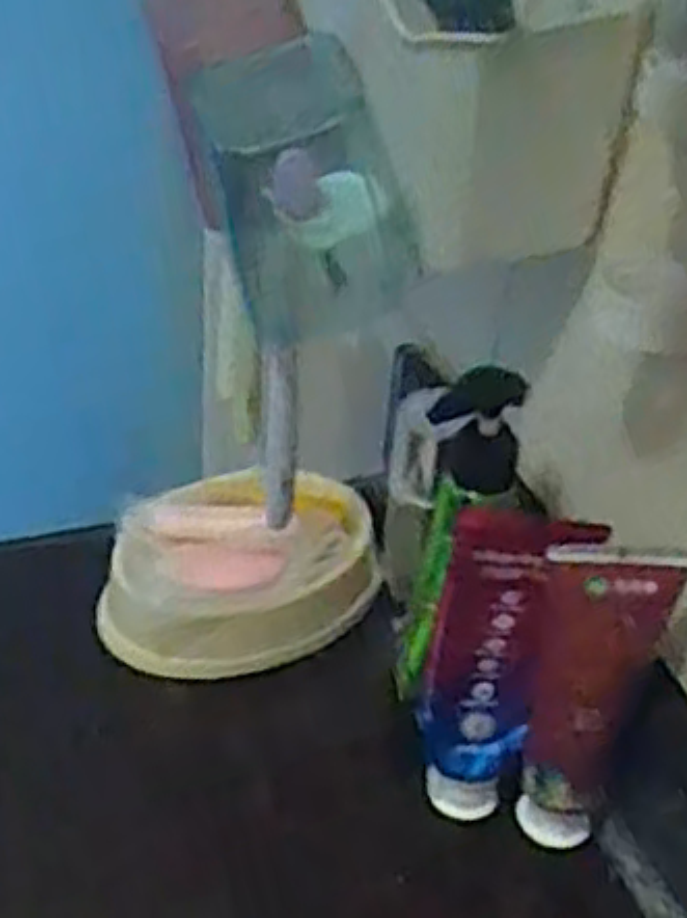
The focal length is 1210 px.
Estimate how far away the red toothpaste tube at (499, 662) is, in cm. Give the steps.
Endpoints: (559, 520), (440, 814)
Physical span ≈ 12.8 cm
Span in the image = √((559 − 440)² + (814 − 520)²) = 317 px
Distance = focal length × physical span ÷ span in the image = 1210 × 12.8 ÷ 317 = 48.9 cm
